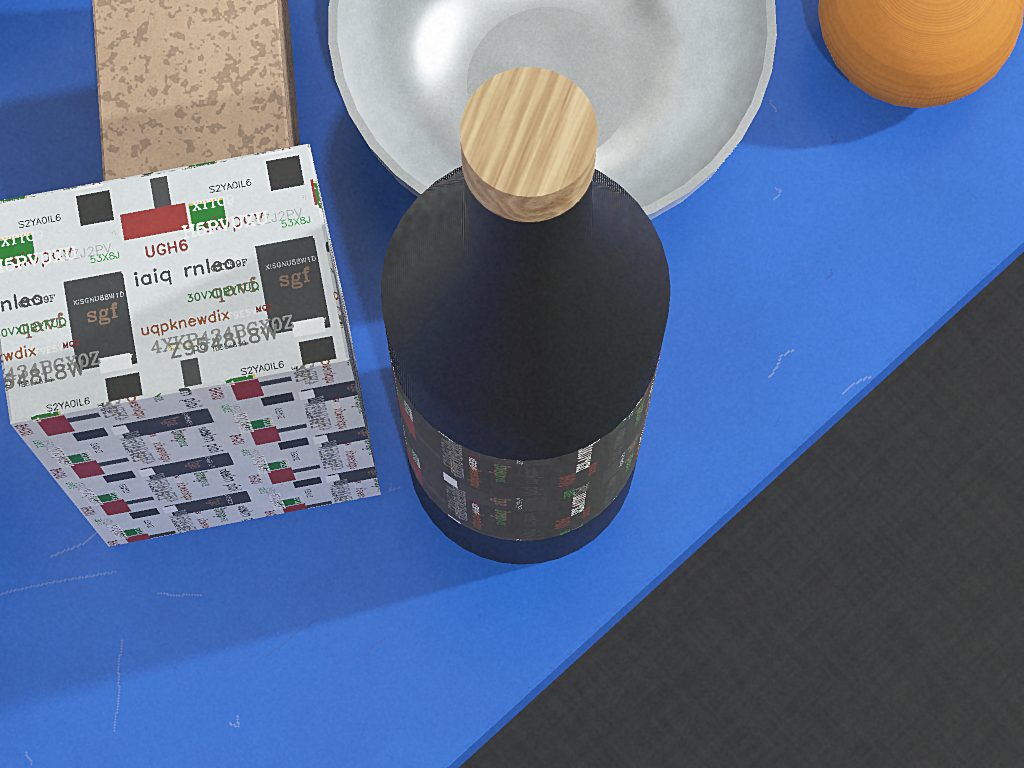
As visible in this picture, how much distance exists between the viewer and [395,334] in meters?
0.642

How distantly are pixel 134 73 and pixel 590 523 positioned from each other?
0.204 metres

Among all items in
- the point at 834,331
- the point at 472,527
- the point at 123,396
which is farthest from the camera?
the point at 834,331

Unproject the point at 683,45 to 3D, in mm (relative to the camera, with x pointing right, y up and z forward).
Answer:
(59, 117, 853)

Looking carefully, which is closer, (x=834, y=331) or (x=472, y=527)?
(x=472, y=527)

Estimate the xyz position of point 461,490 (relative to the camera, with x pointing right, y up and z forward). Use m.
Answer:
(-0.015, -0.031, 0.731)

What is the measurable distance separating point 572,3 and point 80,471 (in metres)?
0.261

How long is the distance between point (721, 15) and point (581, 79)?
0.054 metres

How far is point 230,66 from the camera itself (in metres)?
0.789

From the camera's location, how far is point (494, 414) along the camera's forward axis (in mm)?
636

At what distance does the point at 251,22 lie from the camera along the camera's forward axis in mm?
793

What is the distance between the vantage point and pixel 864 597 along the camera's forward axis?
1469 millimetres

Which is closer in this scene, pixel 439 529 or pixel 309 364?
pixel 309 364

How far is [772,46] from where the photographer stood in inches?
31.65

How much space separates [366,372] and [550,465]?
16.7 cm

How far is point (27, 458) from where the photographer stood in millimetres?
828

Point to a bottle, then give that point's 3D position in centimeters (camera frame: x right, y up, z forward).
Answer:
(524,327), at (0.3, 1.4, 60.7)

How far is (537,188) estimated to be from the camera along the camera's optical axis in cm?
53.4
